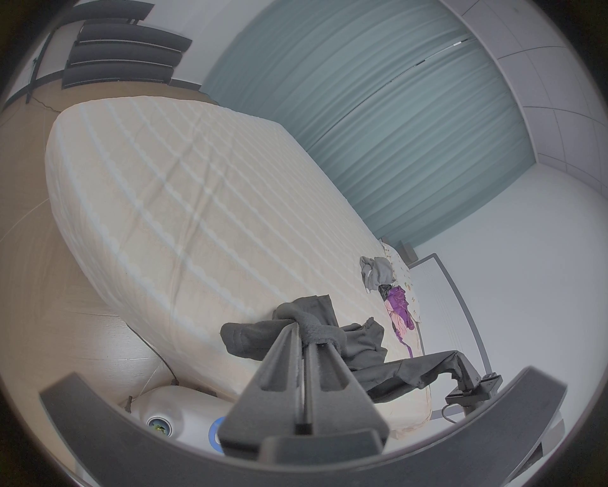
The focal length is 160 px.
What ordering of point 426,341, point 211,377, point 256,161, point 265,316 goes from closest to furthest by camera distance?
point 211,377 → point 265,316 → point 256,161 → point 426,341

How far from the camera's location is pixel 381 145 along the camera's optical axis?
1366mm

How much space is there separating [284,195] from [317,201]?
0.27 m

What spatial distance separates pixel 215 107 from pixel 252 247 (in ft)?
2.35

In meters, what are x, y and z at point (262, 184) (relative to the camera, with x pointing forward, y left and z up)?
(0.514, 0.135, 0.193)

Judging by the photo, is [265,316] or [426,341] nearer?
[265,316]

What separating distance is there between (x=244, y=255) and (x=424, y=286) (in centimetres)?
168.3

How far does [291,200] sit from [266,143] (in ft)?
1.32

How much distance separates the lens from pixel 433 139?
1179 millimetres

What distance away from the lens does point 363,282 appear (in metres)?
0.72

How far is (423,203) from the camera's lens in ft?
5.05

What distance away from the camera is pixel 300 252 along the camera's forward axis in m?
0.48

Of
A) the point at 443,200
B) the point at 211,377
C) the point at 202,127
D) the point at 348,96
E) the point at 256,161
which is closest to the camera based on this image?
the point at 211,377

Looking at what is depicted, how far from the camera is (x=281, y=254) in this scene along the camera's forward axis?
1.363 ft

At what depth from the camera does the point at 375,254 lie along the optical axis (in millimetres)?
1185

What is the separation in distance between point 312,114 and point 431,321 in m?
2.15

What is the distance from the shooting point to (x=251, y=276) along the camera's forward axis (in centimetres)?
31.5

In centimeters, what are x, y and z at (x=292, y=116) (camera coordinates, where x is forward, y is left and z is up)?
(140.2, 10.9, 128.0)

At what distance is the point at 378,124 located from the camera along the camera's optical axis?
126.5cm

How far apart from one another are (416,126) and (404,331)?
5.708ft

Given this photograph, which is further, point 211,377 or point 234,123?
point 234,123

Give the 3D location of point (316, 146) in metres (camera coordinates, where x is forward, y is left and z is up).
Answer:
(1.522, -0.135, 0.981)

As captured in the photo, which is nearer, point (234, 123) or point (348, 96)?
point (234, 123)
